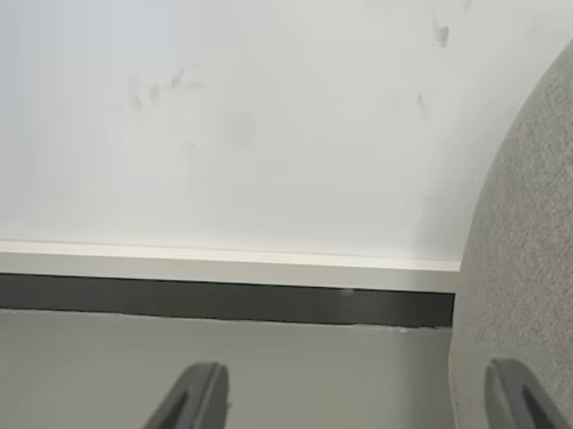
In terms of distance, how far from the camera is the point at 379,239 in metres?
0.51

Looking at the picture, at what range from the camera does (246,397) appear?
0.49 metres

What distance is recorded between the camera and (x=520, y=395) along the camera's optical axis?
92mm

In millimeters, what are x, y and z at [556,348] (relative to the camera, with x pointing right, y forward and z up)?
(86, 192, -41)

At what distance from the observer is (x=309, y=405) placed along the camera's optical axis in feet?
1.58

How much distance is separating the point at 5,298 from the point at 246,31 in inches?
12.16

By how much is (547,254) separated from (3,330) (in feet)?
1.58

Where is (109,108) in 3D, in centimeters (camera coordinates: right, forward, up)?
(-11.8, 48.1, 7.0)

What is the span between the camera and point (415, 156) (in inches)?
18.45

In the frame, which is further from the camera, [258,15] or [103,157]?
[103,157]

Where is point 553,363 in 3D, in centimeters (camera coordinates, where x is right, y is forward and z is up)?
(8.5, 19.1, -4.5)

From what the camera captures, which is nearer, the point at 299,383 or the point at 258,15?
the point at 258,15

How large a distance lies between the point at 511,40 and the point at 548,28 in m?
0.02

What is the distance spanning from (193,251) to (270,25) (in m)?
0.18

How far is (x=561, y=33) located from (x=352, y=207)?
183 millimetres

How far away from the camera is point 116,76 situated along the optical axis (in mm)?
469

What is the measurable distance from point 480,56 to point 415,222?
126 millimetres

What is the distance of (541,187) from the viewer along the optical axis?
0.24m

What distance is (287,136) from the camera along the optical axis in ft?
1.56

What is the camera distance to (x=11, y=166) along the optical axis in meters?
0.51
